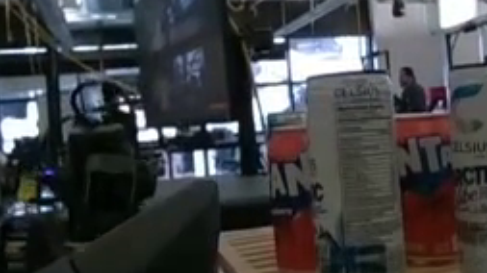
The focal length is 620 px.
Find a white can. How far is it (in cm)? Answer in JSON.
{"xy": [351, 118], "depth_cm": 37.9}
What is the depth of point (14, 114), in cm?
494.8
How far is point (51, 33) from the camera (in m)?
4.900
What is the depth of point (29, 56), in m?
5.009
